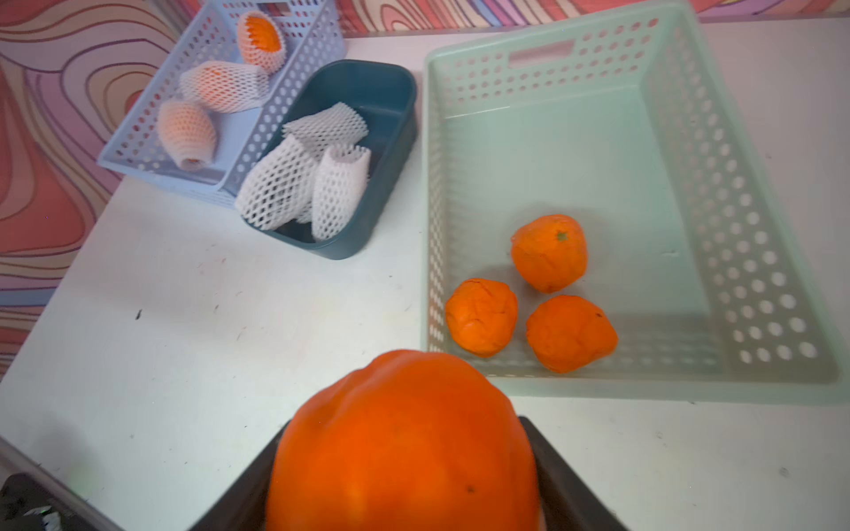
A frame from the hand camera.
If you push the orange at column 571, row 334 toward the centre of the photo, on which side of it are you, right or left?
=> right
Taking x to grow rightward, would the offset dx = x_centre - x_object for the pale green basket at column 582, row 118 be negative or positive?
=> negative
